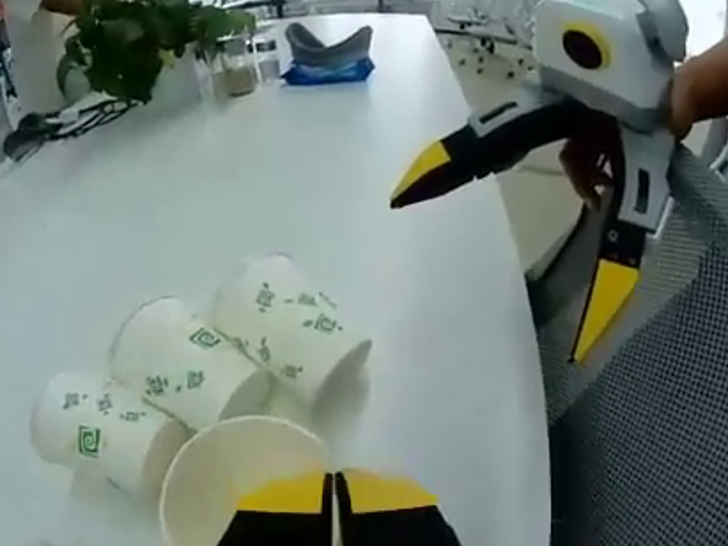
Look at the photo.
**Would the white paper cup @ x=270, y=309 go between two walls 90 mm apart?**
Yes

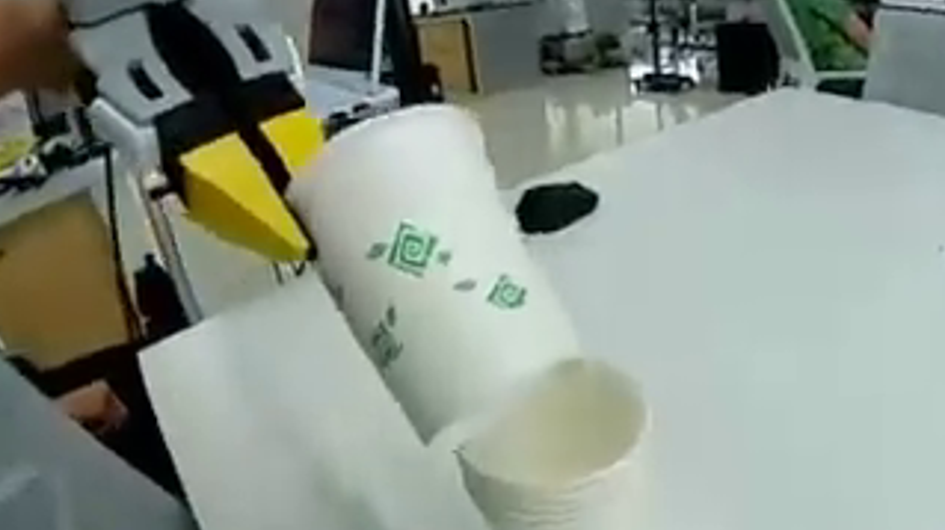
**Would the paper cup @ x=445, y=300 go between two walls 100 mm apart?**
Yes

